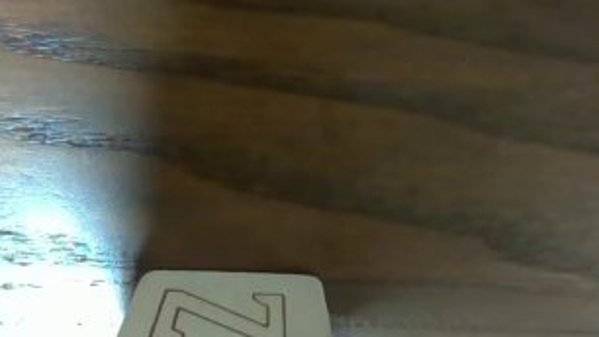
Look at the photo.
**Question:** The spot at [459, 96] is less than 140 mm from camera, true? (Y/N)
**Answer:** Y

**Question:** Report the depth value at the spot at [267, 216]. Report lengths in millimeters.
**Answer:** The spot at [267, 216] is at a depth of 103 mm.

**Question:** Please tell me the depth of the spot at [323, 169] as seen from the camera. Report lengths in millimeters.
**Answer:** The camera is separated from the spot at [323, 169] by 102 mm.

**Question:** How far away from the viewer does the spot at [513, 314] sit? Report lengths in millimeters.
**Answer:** The camera is separated from the spot at [513, 314] by 113 mm.

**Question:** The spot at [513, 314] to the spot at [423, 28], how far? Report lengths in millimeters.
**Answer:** The direct distance between the spot at [513, 314] and the spot at [423, 28] works out to 51 mm.

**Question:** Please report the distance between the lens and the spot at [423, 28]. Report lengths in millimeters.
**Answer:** The scene depth at the spot at [423, 28] is 98 mm.

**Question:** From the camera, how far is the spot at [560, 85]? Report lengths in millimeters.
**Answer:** From the lens, the spot at [560, 85] is about 102 mm away.

